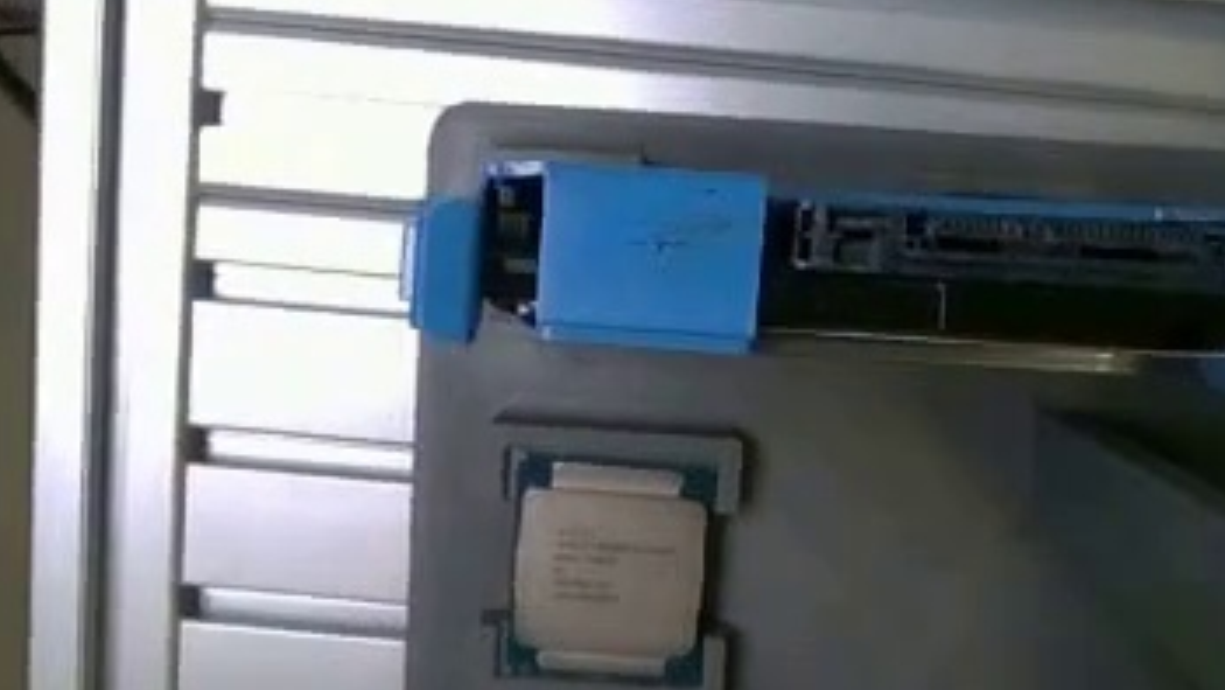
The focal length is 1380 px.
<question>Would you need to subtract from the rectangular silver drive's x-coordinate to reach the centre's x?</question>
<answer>Yes.</answer>
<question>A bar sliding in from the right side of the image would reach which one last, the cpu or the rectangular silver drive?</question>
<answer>The cpu.</answer>
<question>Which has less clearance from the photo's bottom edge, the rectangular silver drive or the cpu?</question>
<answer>The cpu.</answer>
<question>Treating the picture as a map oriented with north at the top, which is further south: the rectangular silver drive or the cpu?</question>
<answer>The cpu.</answer>
